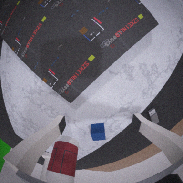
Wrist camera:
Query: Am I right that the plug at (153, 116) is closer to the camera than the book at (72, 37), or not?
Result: no
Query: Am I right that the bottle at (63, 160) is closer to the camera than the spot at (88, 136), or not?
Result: yes
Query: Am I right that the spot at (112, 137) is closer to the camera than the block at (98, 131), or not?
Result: no
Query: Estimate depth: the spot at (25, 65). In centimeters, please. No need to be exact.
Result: 9 cm
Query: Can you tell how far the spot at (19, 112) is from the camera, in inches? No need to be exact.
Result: 6 in
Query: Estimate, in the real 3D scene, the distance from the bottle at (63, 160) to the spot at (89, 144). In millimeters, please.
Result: 80 mm
